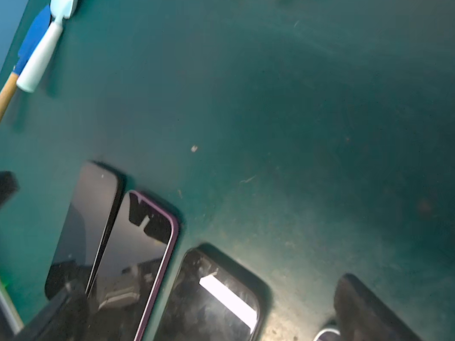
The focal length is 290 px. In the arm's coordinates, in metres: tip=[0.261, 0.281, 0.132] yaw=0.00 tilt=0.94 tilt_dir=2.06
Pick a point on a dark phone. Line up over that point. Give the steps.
Dark phone: pixel (98, 190)
Where the gripper would land: (301, 261)
Offset right in the image ≈ -0.208 m
Offset up in the image ≈ 0.059 m
Image right, in the arm's axes = (cos(yaw), sin(yaw)) = (cos(0.00), sin(0.00)) = (1.000, 0.000)
Image up, in the arm's axes = (-sin(yaw), cos(yaw)) = (0.000, 1.000)
Move = offset right × image right + offset up × image up = -0.208 × (1.000, 0.000) + 0.059 × (0.000, 1.000) = (-0.208, 0.059) m
New position = tip + move = (0.261, 0.281) + (-0.208, 0.059) = (0.053, 0.340) m
Length of the move = √((-0.208)² + 0.059²) = 0.216 m
Lined up to begin with (within 0.02 m)? 0.216 ≥ 0.02, so no
